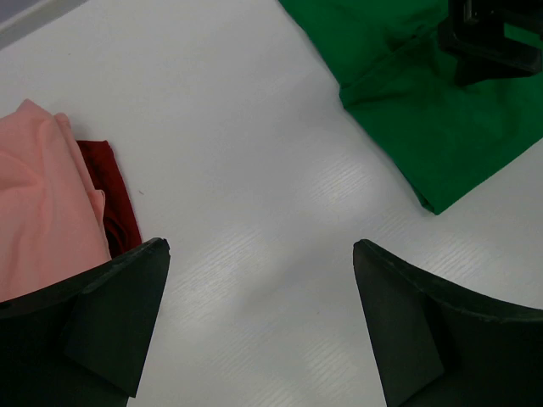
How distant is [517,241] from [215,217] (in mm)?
328

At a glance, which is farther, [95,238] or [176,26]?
[176,26]

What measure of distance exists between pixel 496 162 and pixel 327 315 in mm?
244

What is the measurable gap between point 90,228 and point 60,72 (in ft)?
0.707

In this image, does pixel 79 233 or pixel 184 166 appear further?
pixel 184 166

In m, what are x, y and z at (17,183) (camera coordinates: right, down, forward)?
(-0.246, -0.024, 0.315)

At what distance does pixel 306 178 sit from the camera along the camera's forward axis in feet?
1.200

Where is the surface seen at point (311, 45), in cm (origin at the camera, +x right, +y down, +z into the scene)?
(4.5, -19.4, 39.3)

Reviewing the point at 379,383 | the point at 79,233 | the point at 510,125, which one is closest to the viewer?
the point at 79,233

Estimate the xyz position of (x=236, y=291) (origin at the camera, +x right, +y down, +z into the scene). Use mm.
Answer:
(-39, 86, 344)

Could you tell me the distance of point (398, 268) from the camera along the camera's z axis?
4.10 inches

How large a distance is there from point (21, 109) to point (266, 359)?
33.9 cm

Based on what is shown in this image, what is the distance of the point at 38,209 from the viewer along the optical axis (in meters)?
0.309

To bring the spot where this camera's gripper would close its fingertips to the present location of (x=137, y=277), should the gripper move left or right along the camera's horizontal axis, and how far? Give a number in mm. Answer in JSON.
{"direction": "left", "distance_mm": 42}

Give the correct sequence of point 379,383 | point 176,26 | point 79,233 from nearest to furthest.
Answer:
point 79,233
point 379,383
point 176,26

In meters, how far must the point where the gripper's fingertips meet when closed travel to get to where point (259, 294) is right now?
0.208

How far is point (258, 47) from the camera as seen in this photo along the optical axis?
39.2 centimetres

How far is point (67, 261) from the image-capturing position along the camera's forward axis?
291mm

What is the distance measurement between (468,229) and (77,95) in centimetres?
46.5

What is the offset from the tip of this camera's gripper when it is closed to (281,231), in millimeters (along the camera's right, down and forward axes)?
(14, 9, 206)

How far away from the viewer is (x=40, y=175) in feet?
1.036

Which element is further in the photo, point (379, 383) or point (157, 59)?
point (157, 59)

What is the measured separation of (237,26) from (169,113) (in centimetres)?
13.5

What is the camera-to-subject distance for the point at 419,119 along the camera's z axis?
1.195 ft

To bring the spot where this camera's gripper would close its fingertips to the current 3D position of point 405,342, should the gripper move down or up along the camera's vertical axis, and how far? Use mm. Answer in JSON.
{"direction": "down", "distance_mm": 22}

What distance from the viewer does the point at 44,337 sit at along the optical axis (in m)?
0.070

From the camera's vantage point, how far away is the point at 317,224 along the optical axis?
1.172ft
